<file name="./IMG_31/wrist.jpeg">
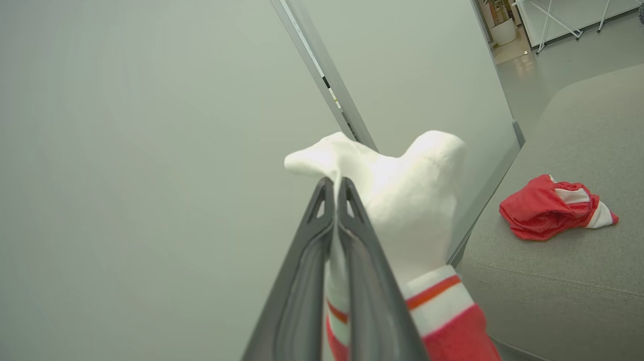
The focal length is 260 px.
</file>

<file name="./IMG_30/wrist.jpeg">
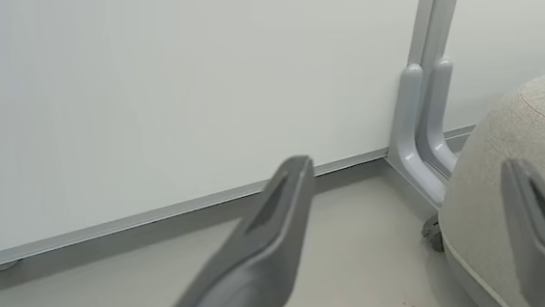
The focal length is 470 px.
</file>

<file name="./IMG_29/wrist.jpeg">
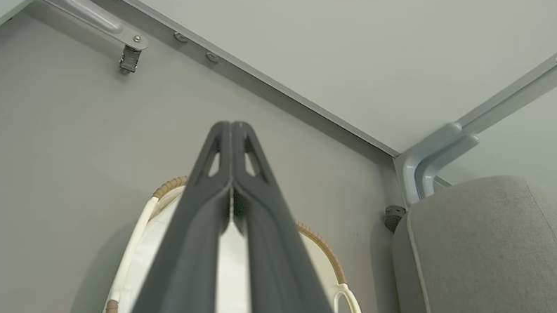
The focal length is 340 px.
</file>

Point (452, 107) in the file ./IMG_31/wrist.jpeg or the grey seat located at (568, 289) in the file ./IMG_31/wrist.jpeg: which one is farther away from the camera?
point (452, 107) in the file ./IMG_31/wrist.jpeg
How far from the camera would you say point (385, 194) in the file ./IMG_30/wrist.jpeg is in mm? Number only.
842
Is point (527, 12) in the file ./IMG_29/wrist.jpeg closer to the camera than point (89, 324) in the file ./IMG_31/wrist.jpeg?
No.
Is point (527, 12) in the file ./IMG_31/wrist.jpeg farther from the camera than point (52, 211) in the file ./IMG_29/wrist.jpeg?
Yes.
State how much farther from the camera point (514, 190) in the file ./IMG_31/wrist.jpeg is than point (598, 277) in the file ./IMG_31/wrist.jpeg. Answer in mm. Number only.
270
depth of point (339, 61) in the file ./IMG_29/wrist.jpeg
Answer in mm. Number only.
801
